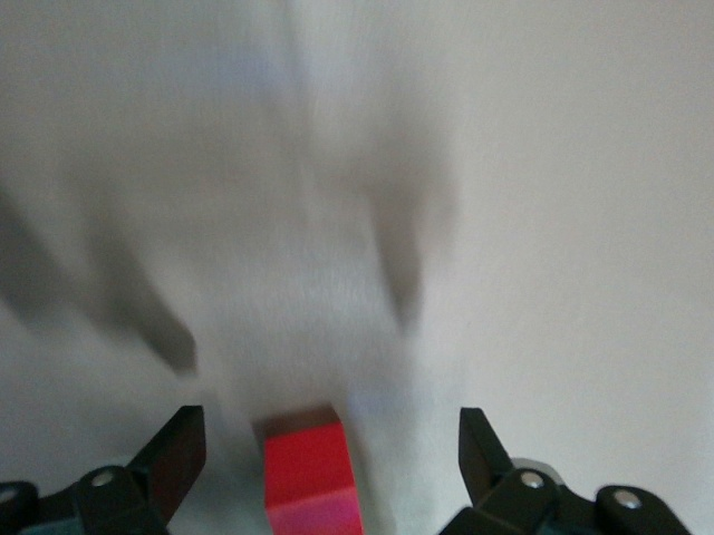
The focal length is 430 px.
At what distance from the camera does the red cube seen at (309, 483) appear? roughly 0.157 m
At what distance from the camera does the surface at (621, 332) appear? roughly 0.199 m
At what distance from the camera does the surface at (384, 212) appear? roughly 0.150 m
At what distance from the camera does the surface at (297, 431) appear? roughly 0.187 m
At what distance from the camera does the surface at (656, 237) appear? roughly 0.177 m
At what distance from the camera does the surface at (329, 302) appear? roughly 0.163 m
